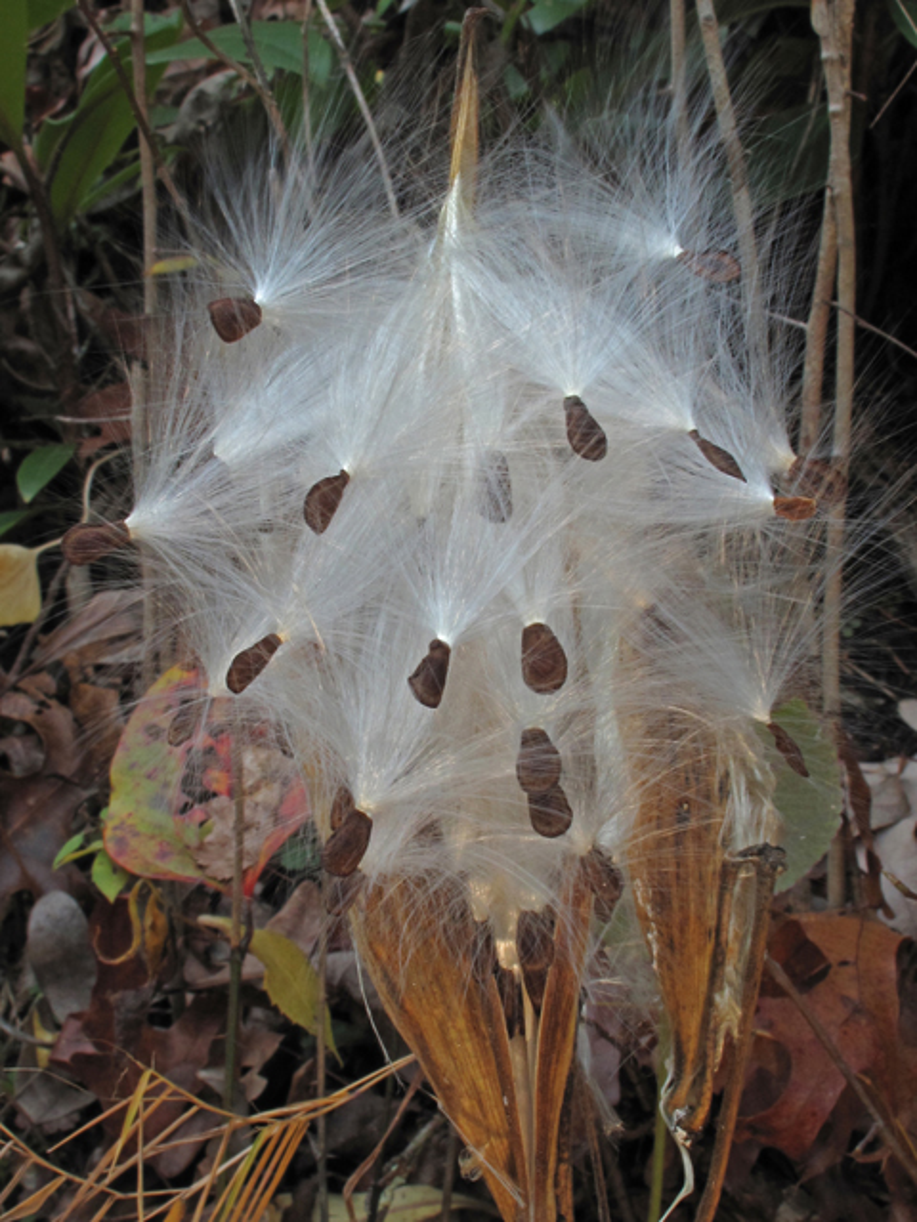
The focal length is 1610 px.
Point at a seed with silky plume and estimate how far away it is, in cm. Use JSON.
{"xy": [602, 883], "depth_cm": 16.8}
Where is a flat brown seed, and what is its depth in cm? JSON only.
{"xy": [543, 659], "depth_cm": 15.7}
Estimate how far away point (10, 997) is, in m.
0.243
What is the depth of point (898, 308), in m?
0.271
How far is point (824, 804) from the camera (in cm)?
20.1
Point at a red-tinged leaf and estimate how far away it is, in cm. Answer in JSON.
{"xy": [195, 789], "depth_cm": 22.6}
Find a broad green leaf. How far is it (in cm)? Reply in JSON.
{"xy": [805, 793], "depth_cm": 20.1}
